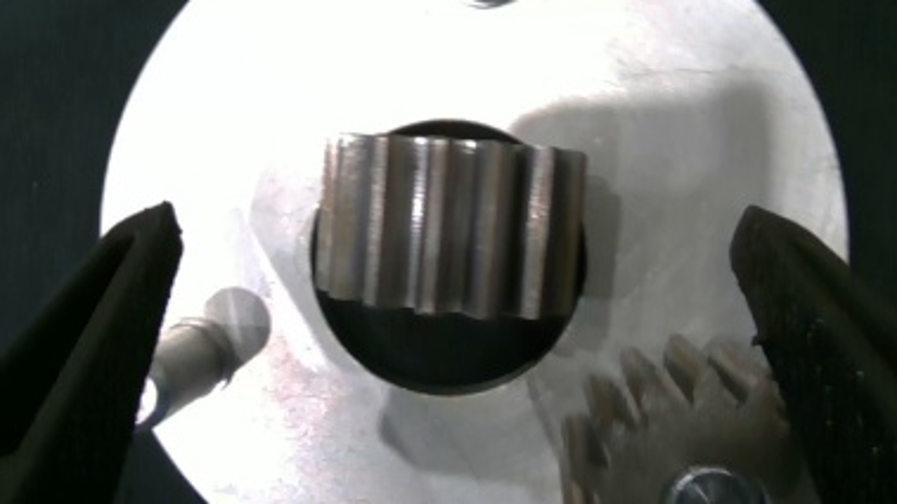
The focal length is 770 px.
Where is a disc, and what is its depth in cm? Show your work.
Location: (382, 481)
Edge pixels: (172, 27), (620, 349)
Span in the image = √((620 - 172)² + (349 - 27)²) = 552 px
True span ≈ 10.1 cm
Depth = focal length · true span / span in the image = 770 · 10.1 / 552 = 14.1 cm
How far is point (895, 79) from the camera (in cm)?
13.1
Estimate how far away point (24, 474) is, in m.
0.075
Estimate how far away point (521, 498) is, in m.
0.141
